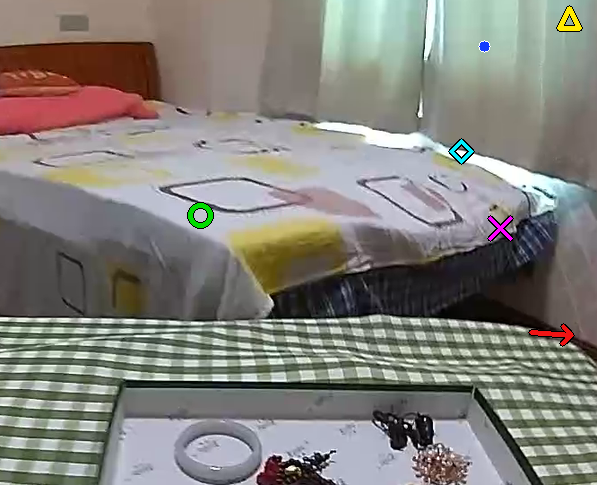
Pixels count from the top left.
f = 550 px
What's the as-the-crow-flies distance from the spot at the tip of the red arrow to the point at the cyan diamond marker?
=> 0.76 m
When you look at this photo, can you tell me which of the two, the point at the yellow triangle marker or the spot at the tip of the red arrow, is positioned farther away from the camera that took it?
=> The spot at the tip of the red arrow
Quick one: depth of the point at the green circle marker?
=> 0.82 m
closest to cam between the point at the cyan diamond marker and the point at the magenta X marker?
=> The point at the magenta X marker
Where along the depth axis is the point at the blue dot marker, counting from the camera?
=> 1.77 m
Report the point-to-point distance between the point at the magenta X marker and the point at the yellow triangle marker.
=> 0.81 m
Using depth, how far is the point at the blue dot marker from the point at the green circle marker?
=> 1.41 m
